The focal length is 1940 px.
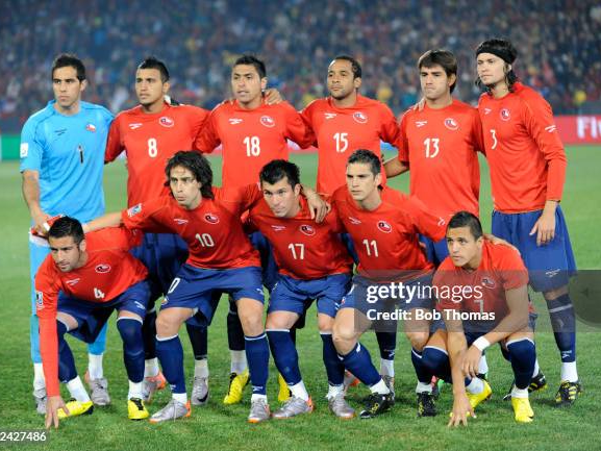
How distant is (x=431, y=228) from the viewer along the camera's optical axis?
11759mm

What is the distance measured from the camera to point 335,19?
203ft

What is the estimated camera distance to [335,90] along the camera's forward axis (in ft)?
43.2

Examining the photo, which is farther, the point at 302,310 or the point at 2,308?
the point at 2,308

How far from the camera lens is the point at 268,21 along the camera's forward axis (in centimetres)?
6356

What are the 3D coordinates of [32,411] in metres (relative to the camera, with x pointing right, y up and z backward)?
(-1.71, -1.19, -12.35)

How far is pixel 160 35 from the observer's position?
63.9 meters

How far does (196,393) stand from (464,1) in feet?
157

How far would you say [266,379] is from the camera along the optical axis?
11937 millimetres

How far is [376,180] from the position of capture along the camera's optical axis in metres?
11.7

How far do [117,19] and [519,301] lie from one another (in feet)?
180

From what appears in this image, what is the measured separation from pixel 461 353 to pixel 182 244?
2741 millimetres

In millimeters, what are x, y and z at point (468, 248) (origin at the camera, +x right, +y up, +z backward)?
(959, -131, -11088)

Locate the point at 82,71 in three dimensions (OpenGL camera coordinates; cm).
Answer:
(-149, 106, -1329)

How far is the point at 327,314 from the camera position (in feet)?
39.7

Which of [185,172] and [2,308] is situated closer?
[185,172]

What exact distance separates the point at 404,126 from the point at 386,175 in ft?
1.42

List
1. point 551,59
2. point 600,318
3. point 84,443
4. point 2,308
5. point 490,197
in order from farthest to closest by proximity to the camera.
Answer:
1. point 551,59
2. point 490,197
3. point 2,308
4. point 600,318
5. point 84,443

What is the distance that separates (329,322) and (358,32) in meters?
49.6

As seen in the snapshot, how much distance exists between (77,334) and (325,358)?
5.56 feet

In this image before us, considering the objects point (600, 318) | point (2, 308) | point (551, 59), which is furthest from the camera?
point (551, 59)

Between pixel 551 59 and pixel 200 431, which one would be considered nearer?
pixel 200 431

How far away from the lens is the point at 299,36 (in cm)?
6197
